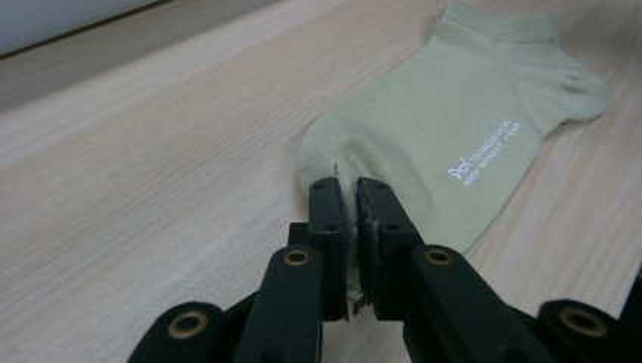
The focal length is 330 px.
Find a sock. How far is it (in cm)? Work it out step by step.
Pixel: (438, 132)
Endpoints: (394, 71), (514, 188)
Span in the image = sqrt((514 - 394)^2 + (188 - 71)^2) = 168 px
Actual span: about 8.0 cm
Distance from the camera = focal length * actual span / span in the image = 330 * 8.0 / 168 = 15.7 cm
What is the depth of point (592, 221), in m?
0.141
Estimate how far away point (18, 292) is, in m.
0.098
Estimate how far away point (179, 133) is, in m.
0.134
